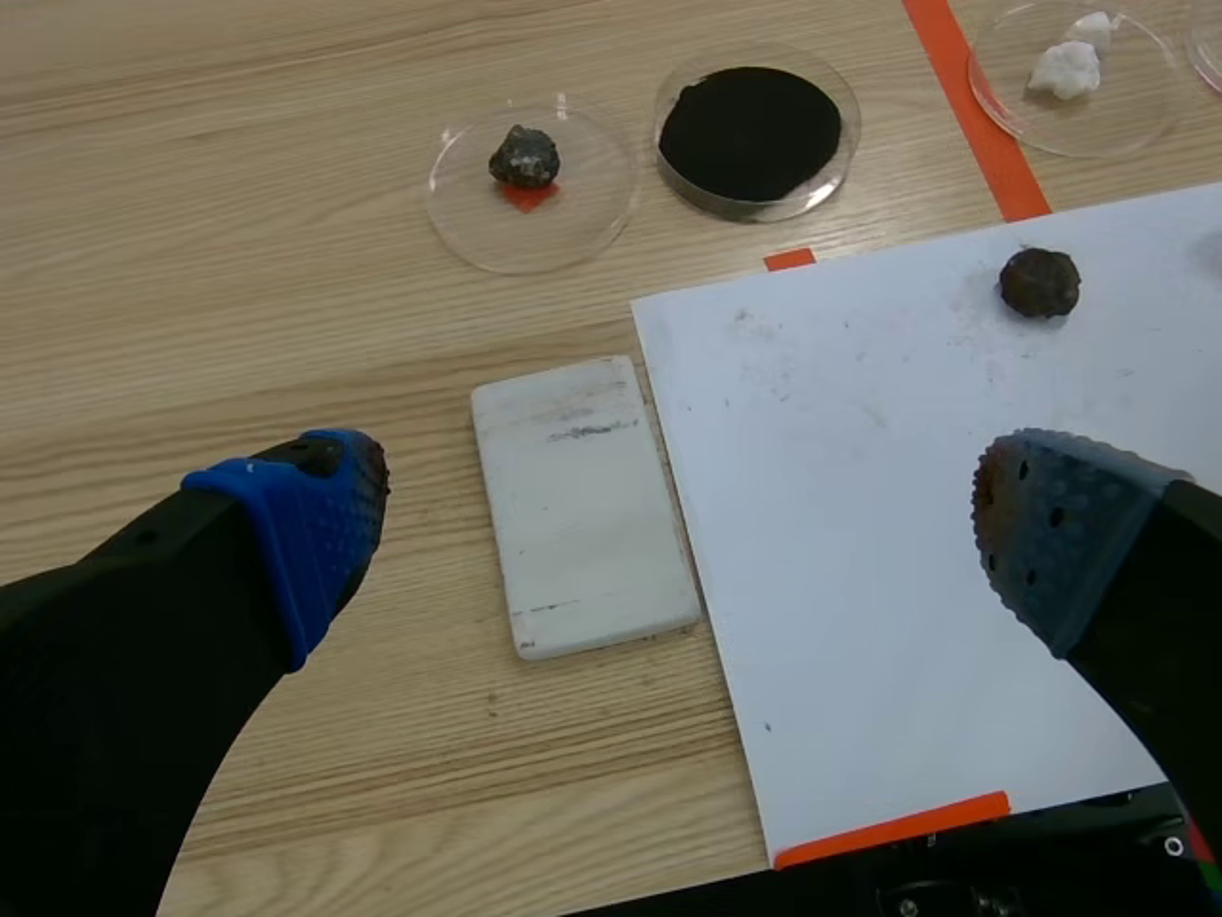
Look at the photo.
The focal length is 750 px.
The longest visible dimension of the white slab at (583, 501) is 10.2 centimeters.
In reality, the white slab at (583, 501) is 6.3 centimeters wide.
Looking at the white paper at (860, 497) and the table at (231, 230), the camera sits closer to the white paper.
The 3D distance between the white paper at (860, 497) and the white slab at (583, 501) comes to 9.9 centimeters.
